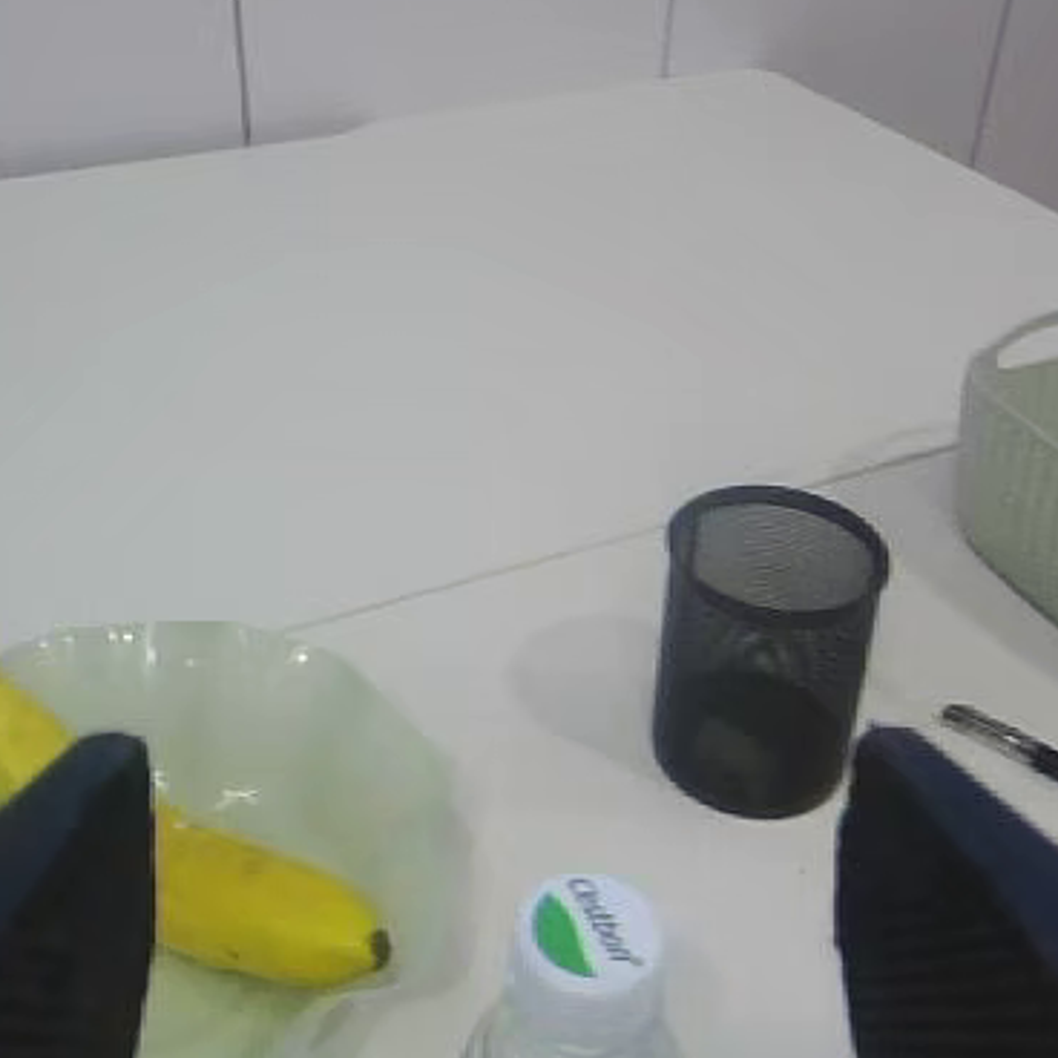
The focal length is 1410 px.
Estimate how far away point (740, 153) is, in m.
1.157
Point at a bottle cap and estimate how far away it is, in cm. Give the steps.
Position in the image: (587, 944)
Endpoints: (513, 960), (659, 960)
Size in pixels = 659 - 513 = 146 px
Physical size: about 3.0 cm
Distance = focal length * physical size / size in pixels = 1410 * 3.0 / 146 = 29.0 cm
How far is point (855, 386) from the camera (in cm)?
84.7
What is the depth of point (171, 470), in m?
0.757
